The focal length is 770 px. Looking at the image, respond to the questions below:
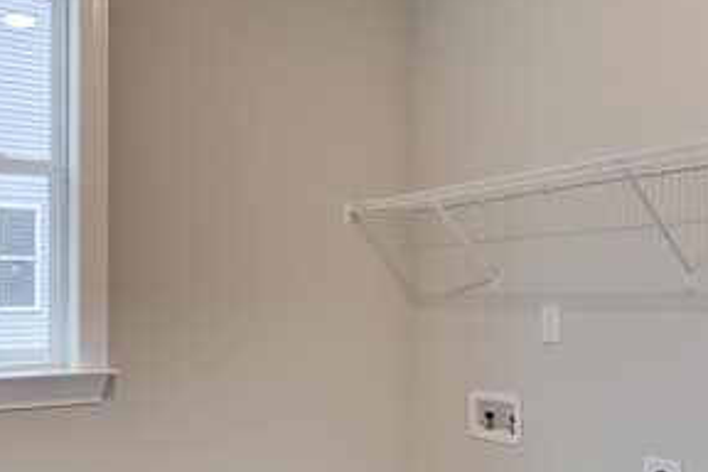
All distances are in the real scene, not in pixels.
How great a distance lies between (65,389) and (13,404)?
14 cm

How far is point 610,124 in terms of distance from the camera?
2200 mm

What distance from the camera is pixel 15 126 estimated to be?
231cm

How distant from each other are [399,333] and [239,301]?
2.17 feet

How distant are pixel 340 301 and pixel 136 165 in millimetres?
845

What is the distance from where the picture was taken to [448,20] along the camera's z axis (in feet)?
9.27

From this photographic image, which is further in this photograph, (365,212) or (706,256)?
(365,212)

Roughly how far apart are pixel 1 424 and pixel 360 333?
121 cm

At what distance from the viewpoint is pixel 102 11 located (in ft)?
7.63

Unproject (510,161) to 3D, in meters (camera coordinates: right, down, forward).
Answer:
(0.51, -0.24, 2.53)

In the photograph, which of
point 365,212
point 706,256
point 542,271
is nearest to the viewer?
point 706,256

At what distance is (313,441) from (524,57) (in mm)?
1464

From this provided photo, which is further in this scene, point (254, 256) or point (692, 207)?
point (254, 256)

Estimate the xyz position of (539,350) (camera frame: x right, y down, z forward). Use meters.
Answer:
(0.58, 0.36, 2.37)

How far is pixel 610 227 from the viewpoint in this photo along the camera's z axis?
2.16 m

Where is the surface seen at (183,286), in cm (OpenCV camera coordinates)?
(-54, 16, 243)

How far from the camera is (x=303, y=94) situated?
271cm

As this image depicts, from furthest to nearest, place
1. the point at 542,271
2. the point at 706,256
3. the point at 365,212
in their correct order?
the point at 365,212, the point at 542,271, the point at 706,256

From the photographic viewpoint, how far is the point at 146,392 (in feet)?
7.71

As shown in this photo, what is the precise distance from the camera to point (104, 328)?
2274mm

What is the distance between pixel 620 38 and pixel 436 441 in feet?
4.92

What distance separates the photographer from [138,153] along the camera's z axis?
7.80 ft
